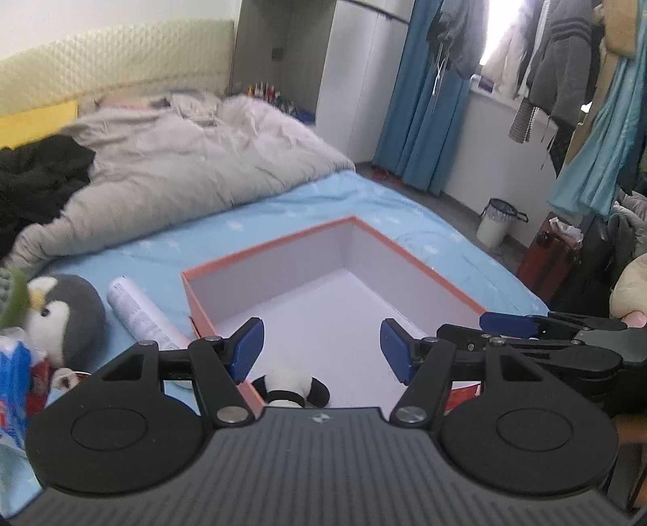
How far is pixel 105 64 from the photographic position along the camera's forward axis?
107.6cm

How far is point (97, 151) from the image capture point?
26.53 inches

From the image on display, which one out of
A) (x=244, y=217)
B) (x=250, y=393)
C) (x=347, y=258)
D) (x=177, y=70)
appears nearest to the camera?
(x=250, y=393)

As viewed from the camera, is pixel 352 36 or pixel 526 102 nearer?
pixel 526 102

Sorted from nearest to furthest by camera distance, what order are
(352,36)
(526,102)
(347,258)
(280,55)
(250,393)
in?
(250,393) → (347,258) → (526,102) → (352,36) → (280,55)

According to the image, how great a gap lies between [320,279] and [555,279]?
4.741 feet

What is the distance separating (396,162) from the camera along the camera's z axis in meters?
2.36

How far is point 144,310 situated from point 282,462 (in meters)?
0.40

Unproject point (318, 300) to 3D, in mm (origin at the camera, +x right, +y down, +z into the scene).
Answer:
(-8, 78, 506)

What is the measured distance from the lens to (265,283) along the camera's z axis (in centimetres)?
46.1

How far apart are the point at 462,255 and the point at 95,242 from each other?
0.81m

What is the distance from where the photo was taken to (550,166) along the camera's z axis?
1543mm

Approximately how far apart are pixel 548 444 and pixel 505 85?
1.60 meters

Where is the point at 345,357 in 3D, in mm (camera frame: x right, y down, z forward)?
(33, 150, 424)

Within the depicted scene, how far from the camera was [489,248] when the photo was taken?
1.90 meters

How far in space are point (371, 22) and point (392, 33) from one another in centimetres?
24.2

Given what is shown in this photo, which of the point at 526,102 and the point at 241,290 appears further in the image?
the point at 526,102

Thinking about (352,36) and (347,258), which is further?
(352,36)

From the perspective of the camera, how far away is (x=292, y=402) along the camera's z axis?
298mm

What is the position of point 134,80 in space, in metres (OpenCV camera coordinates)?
(-1.061, -0.975, 1.248)

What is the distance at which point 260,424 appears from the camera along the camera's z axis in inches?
2.22

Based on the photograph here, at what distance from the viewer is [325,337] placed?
449 millimetres

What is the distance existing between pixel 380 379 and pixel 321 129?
1808 mm
